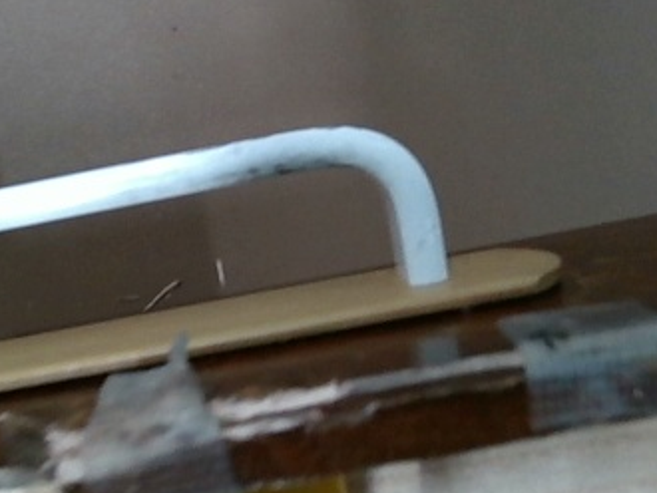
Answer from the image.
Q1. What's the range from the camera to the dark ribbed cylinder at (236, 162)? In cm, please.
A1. I can't answer that: there isn't a dark ribbed cylinder in the photo.

Q2. Find a handle and give the pixel.
A2. (56, 193)

Q3. How far back from the lens is the surface at (636, 406)? In cm, please.
A3. ~12.0 centimeters

